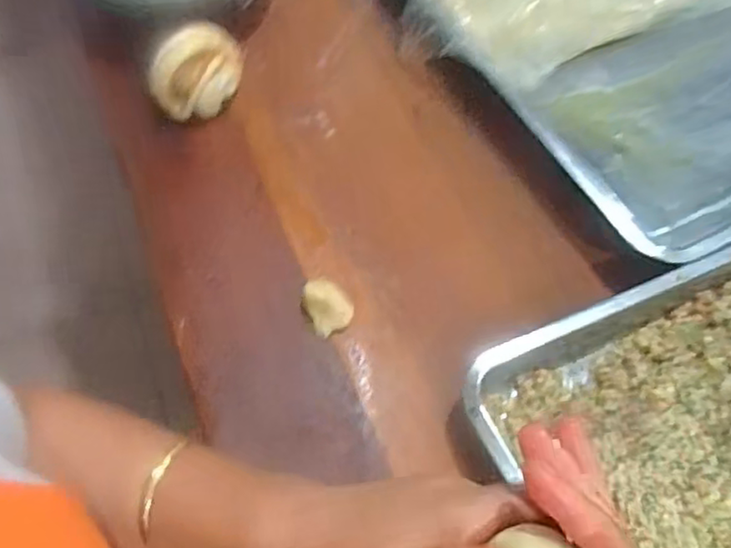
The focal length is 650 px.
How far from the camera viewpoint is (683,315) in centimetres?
53.4

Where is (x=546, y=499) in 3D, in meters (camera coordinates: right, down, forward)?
(0.073, 0.091, 0.263)

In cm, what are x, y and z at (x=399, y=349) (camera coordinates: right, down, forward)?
(2.7, 6.3, 53.7)

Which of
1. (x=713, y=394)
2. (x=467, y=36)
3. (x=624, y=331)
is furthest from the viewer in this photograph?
(x=467, y=36)

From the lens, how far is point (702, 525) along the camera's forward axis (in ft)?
1.495

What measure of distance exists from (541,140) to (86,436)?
0.441m

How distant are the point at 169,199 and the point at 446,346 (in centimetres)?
29.8

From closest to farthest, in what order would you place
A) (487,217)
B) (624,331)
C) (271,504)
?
(271,504) < (624,331) < (487,217)

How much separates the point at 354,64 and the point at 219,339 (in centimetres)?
33.3

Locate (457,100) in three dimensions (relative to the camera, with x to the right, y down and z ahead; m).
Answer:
(0.087, -0.164, 0.636)

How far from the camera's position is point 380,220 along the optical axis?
596 mm

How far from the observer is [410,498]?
0.971 feet

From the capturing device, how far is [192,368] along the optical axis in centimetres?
52.1

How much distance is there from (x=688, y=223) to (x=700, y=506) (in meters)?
0.252

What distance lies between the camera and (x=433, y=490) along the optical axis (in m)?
0.299

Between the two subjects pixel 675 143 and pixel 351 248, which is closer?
pixel 351 248

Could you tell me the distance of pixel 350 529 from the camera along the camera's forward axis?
0.932 feet

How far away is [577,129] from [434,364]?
292 mm

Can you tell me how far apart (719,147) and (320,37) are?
16.35 inches

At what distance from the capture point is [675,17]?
0.717 metres

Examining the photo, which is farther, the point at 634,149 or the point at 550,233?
the point at 634,149

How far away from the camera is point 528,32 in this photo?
63.2 cm
